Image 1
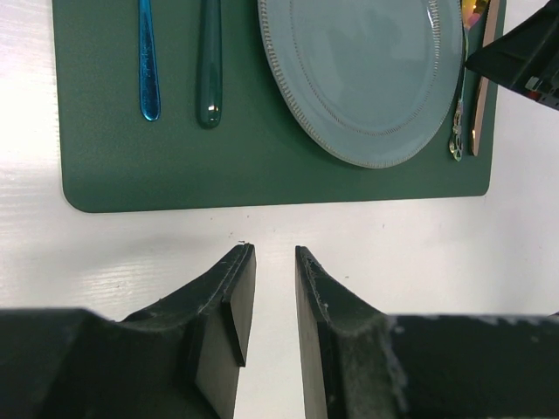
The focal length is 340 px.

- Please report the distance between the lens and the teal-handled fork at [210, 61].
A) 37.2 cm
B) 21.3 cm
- B
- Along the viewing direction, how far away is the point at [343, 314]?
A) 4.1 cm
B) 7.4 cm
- B
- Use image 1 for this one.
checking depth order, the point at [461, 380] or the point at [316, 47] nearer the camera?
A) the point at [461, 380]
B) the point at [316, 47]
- A
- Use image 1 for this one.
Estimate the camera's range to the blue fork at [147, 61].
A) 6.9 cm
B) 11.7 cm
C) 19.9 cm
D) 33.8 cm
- C
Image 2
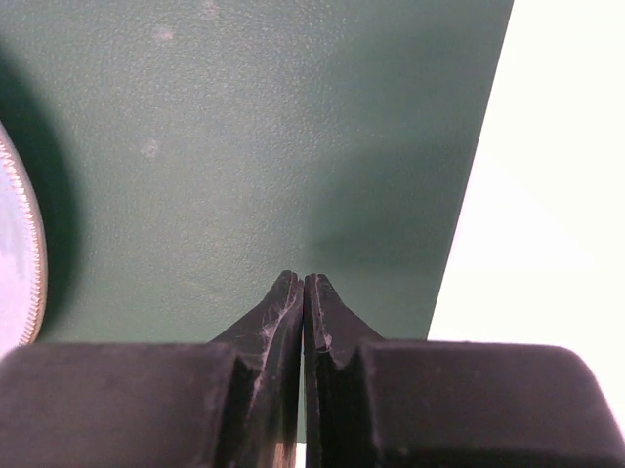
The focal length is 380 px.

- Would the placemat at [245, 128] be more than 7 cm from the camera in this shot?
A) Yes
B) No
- A
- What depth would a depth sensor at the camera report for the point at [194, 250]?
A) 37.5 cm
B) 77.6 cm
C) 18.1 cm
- C
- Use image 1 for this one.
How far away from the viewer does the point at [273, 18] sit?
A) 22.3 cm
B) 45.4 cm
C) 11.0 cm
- A
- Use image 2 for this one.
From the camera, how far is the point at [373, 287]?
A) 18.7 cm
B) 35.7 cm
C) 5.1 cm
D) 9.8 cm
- A
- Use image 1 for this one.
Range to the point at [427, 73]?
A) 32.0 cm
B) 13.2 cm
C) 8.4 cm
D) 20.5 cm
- A
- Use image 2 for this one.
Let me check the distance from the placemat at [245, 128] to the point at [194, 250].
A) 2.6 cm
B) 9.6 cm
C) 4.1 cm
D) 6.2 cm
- D
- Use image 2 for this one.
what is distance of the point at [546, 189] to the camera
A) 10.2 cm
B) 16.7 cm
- B
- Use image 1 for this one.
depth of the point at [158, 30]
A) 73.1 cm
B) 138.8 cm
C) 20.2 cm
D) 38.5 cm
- C
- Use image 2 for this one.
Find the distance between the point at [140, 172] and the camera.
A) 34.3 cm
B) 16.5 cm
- B
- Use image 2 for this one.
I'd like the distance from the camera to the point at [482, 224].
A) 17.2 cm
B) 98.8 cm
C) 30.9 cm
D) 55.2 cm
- A
